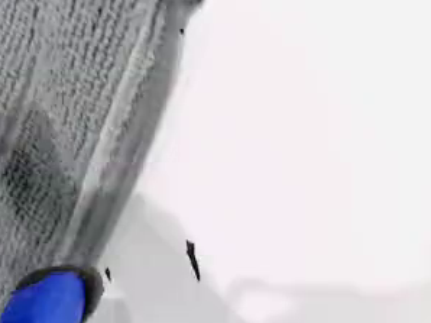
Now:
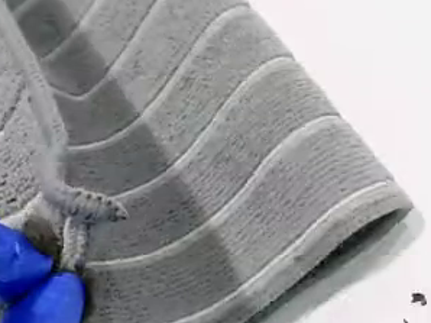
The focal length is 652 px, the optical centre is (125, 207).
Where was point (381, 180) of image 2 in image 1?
moved
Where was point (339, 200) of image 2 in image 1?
moved
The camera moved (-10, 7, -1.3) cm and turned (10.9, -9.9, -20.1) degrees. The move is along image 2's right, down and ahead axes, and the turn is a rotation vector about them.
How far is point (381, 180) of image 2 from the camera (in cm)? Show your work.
In image 1: it moved, so can't triangulate
Estimated depth ≈ 17.9 cm
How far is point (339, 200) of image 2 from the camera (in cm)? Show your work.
In image 1: it moved, so can't triangulate
Estimated depth ≈ 18.0 cm
